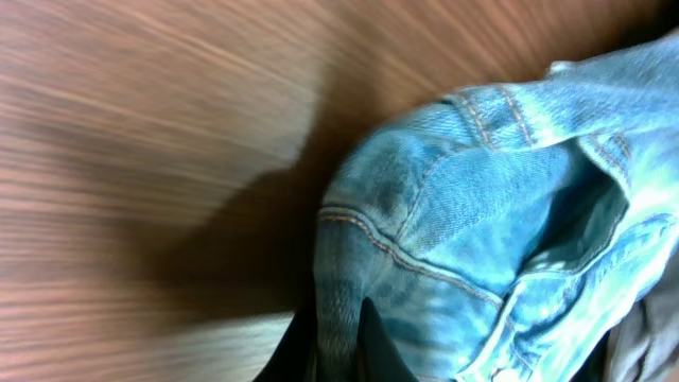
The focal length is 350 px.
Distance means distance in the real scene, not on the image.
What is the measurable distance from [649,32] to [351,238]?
0.196 meters

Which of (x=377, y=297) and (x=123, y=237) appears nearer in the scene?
(x=123, y=237)

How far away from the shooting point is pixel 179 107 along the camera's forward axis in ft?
0.201

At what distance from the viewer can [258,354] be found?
0.311ft

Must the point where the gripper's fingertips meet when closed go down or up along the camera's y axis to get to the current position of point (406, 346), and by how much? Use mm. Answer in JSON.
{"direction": "down", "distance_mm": 22}

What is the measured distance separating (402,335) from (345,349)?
0.048m

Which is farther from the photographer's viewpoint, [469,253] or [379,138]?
[469,253]

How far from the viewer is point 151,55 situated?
0.184 feet

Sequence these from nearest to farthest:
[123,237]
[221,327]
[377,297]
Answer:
[123,237]
[221,327]
[377,297]

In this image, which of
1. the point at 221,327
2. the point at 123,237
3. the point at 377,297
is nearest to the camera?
the point at 123,237

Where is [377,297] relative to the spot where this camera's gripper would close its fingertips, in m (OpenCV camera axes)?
(0.012, -0.001, 0.011)

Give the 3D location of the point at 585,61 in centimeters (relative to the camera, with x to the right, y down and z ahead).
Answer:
(10.3, -5.5, 14.4)

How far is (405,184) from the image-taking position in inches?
3.86

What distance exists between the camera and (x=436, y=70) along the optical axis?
0.313ft

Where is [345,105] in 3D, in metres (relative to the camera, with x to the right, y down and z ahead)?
(0.001, -0.020, 0.082)

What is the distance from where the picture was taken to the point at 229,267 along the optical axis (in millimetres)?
79

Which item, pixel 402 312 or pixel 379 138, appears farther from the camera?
pixel 402 312

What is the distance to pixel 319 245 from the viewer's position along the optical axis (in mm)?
89

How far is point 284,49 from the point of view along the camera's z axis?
68 mm

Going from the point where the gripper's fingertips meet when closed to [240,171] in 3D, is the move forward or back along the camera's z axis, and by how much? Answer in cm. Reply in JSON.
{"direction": "back", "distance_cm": 2.3}

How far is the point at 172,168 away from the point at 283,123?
24 millimetres

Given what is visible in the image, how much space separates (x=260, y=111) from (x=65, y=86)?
0.031 meters

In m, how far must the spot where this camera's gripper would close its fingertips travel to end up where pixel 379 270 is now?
0.018

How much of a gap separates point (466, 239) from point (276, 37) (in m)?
0.090

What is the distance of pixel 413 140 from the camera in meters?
0.096

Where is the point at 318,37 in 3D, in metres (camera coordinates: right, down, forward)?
(-0.005, -0.032, 0.072)
